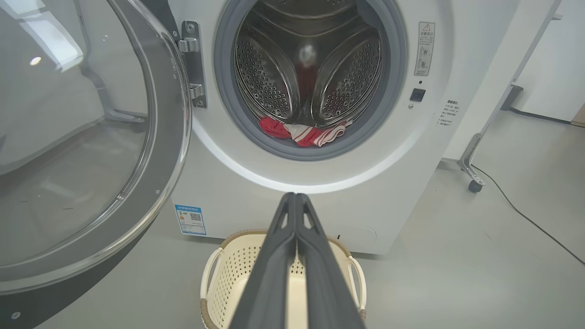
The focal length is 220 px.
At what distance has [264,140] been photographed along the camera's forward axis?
0.461 meters

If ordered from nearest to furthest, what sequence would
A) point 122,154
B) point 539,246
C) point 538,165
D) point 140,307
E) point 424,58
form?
point 122,154 → point 424,58 → point 140,307 → point 539,246 → point 538,165

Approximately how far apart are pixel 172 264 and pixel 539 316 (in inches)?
38.25

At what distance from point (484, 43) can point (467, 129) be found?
0.849 metres

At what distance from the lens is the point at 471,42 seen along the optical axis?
1.086ft

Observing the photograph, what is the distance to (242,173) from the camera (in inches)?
19.25

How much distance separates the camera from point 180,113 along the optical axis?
1.068ft

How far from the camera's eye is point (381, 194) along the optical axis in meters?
0.503

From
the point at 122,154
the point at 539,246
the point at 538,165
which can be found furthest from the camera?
the point at 538,165

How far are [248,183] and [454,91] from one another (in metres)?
0.425

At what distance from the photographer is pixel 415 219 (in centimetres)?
81.9

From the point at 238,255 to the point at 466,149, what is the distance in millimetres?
1168

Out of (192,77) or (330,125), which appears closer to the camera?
(192,77)

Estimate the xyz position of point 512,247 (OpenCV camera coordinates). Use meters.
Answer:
(0.772, 0.249, 0.758)

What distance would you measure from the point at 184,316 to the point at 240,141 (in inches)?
15.33

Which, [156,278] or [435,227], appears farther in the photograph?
[435,227]

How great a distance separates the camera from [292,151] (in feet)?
1.561

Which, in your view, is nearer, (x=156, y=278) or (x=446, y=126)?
(x=446, y=126)

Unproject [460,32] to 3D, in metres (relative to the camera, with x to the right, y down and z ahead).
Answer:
(0.253, -0.218, 0.325)

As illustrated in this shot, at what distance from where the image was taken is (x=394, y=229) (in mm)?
565

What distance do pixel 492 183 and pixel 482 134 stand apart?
277 millimetres

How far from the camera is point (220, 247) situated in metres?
0.451

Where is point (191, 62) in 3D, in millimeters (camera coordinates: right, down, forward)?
(-167, -187, 362)
